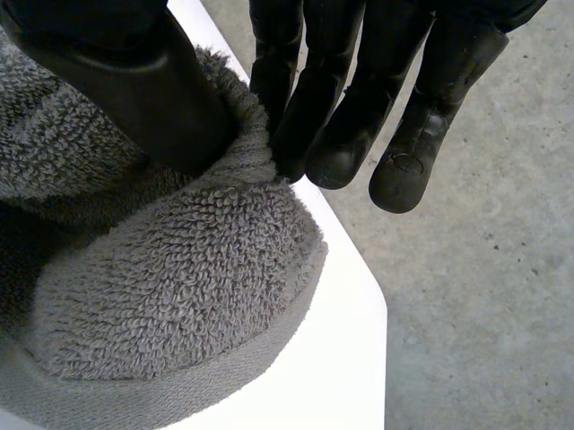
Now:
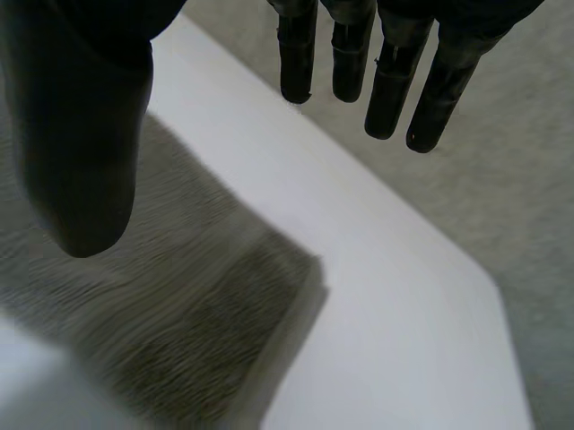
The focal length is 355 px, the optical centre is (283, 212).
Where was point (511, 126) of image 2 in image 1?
[442, 162]
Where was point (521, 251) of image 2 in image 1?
[416, 278]
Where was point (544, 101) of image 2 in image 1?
[475, 148]
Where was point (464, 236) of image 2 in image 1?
[371, 252]
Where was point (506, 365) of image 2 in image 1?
[376, 383]
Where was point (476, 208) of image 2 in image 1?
[390, 229]
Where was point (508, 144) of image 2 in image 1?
[434, 178]
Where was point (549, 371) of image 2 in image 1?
[405, 388]
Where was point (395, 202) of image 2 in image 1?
[318, 203]
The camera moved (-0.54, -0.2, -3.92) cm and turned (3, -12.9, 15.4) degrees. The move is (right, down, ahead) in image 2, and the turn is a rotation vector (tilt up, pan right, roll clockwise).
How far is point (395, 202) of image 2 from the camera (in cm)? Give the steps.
Same point in image 1: (318, 203)
Lens distortion: small
Without the rotation = (318, 203) rotated by (-3, 12.9, -15.4) degrees = (400, 201)
Shift in x = 400 - 395 = 5 px, too small to triangulate
Depth ≈ 62.7 cm
